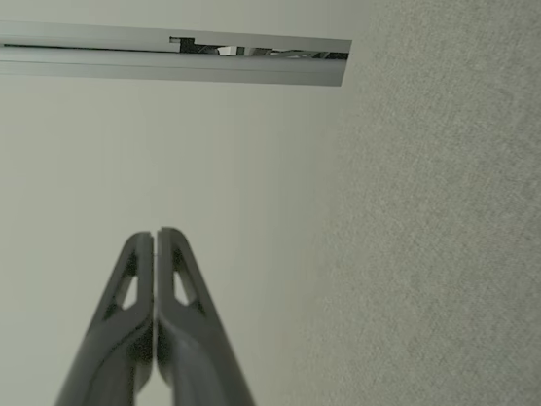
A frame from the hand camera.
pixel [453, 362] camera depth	236 millimeters
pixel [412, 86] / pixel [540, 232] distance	121 millimeters
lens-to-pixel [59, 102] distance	640 millimeters
